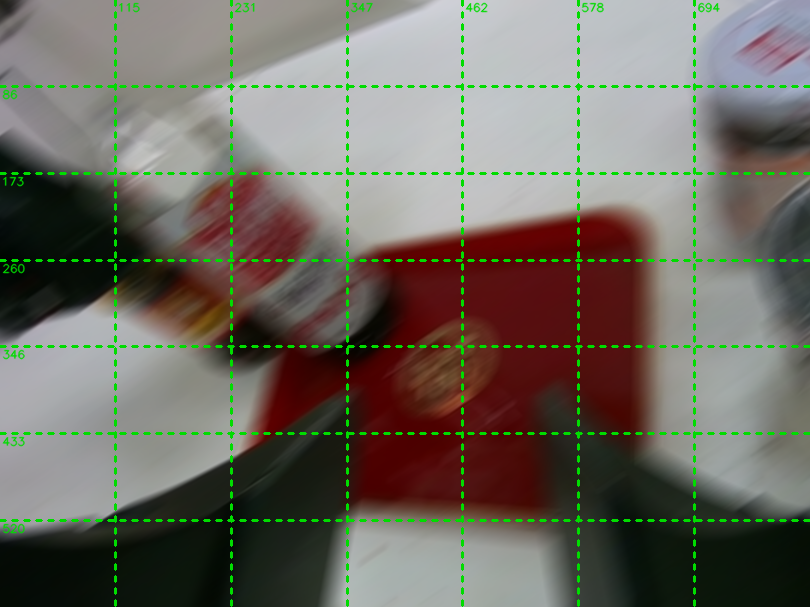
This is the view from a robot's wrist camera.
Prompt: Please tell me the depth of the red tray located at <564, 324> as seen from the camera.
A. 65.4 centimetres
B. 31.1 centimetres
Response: B

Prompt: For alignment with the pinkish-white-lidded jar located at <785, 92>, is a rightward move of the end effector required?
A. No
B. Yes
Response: B

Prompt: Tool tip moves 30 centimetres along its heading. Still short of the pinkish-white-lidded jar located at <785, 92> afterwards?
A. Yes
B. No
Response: B

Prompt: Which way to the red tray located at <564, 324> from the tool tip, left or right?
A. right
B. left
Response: A

